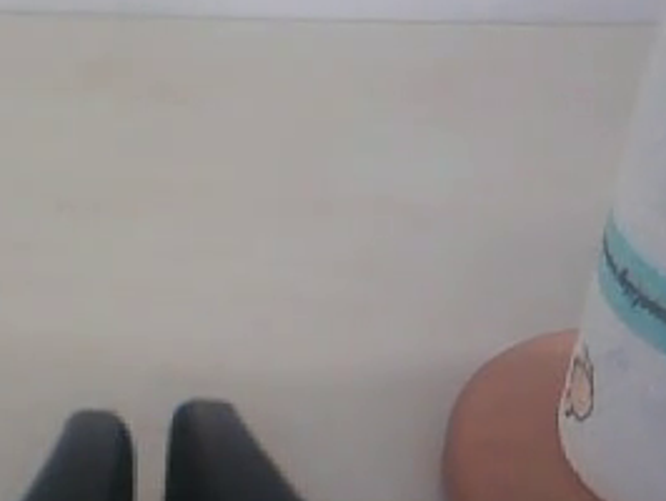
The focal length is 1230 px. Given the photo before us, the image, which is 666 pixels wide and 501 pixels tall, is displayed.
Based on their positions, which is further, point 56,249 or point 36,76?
point 36,76

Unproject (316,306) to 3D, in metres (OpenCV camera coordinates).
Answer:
(-0.006, 0.020, 0.451)

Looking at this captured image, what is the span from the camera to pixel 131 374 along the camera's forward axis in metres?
0.41

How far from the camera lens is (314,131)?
568 mm

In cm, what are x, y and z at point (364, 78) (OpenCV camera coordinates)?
(1.5, -8.5, 61.7)

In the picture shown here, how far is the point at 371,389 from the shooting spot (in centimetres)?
41.4

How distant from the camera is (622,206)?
31.3cm

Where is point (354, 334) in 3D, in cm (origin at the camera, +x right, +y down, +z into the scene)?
(0.7, 2.9, 43.9)

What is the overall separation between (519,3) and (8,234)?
1.095 ft

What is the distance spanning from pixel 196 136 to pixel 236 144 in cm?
2.0

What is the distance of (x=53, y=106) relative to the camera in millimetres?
572

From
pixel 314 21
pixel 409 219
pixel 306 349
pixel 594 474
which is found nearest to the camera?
pixel 594 474

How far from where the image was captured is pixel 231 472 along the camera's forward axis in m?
0.10

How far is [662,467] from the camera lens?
0.33 m

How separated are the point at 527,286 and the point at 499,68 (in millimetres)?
193

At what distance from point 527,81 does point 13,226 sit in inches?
10.75

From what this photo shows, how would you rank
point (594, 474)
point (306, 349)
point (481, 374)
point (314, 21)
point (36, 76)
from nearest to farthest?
point (594, 474), point (481, 374), point (306, 349), point (36, 76), point (314, 21)

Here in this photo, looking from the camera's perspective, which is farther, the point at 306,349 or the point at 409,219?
the point at 409,219

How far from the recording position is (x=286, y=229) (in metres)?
0.49

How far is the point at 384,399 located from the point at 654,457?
10.5 cm

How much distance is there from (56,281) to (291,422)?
11.4 centimetres

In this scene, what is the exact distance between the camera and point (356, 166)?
0.54m

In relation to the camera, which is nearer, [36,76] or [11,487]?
[11,487]
